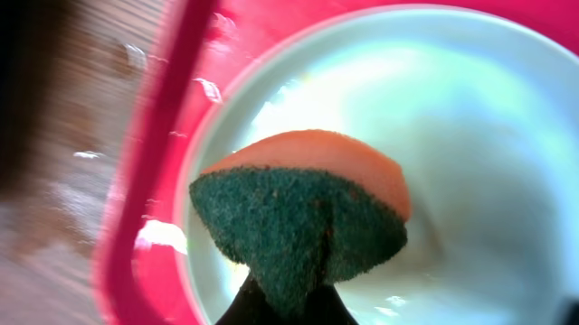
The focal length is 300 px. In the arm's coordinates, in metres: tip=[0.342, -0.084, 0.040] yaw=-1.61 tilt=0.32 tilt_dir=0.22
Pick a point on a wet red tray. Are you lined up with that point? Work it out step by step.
Wet red tray: at (146, 297)
Where the gripper would land: (287, 267)
Gap right in the picture ≈ -0.084 m
Gap up in the picture ≈ -0.052 m
Picture right, in the arm's axes = (cos(yaw), sin(yaw)) = (cos(-1.61), sin(-1.61)) = (-0.039, -0.999)
Picture up, in the arm's axes = (-sin(yaw), cos(yaw)) = (0.999, -0.039)
Move = gap right × picture right + gap up × picture up = -0.084 × (-0.039, -0.999) + (-0.052) × (0.999, -0.039) = (-0.049, 0.086) m
New position = tip + move = (0.342, -0.084) + (-0.049, 0.086) = (0.293, 0.002) m
Length of the move = √((-0.049)² + 0.086²) = 0.099 m
Lined up (within 0.02 m)? 0.099 ≥ 0.02, so no
